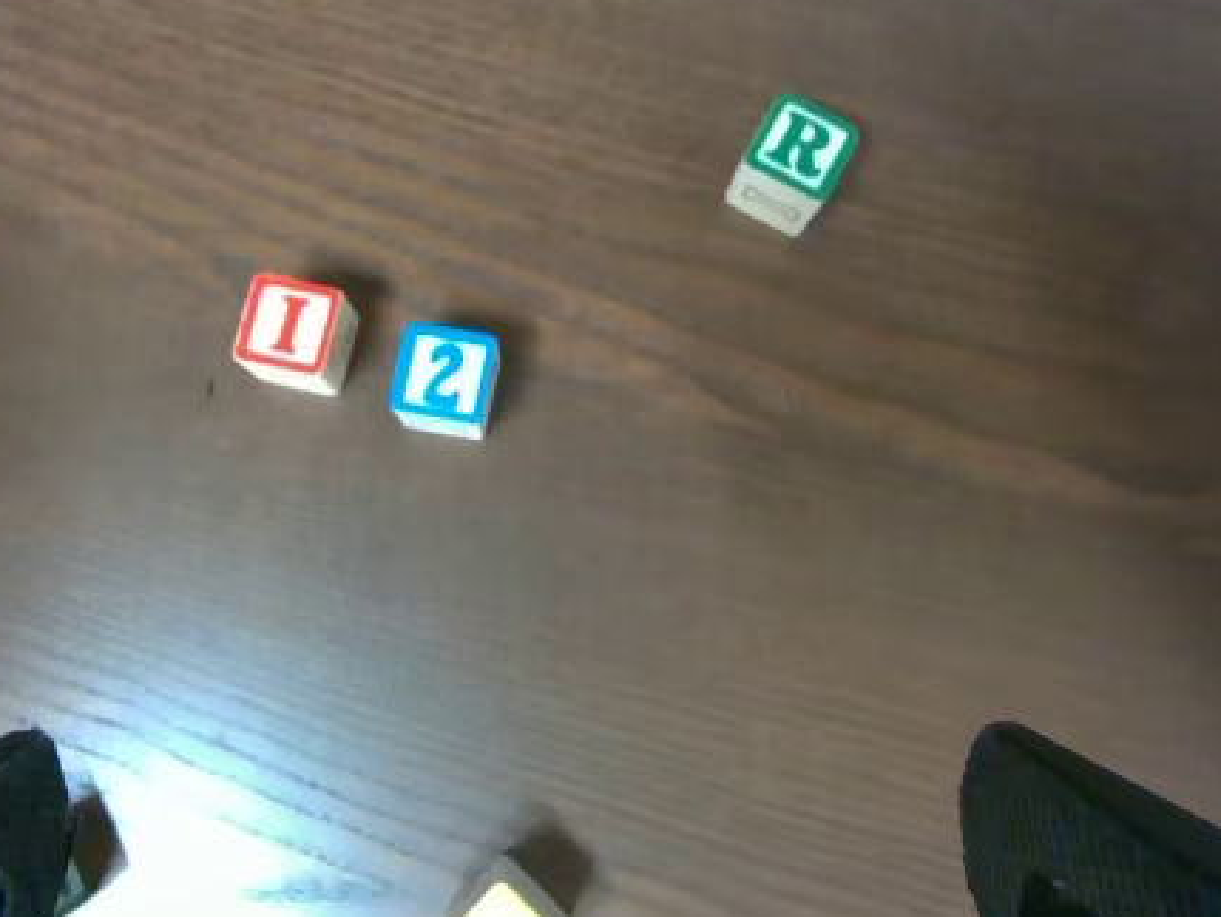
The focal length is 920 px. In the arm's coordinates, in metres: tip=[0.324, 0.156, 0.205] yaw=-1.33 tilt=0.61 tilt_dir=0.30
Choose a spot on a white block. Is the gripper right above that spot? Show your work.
White block: pixel (498, 912)
Spot straight below the gripper: (527, 684)
Error right in the picture: about -0.008 m
Error up in the picture: about -0.064 m
Picture right, in the arm's axes = (cos(yaw), sin(yaw)) = (cos(-1.33), sin(-1.33)) = (0.238, -0.971)
Picture up, in the arm's axes = (-sin(yaw), cos(yaw)) = (0.971, 0.238)
Move = error right * picture right + error up * picture up = -0.008 * (0.238, -0.971) + (-0.064) * (0.971, 0.238) = (-0.064, -0.007) m
Target = tip + move = (0.324, 0.156) + (-0.064, -0.007) = (0.260, 0.149) m
Length of the move = sqrt((-0.064)^2 + (-0.007)^2) = 0.064 m
Lined up (within 0.02 m)? 0.064 >= 0.02, so no
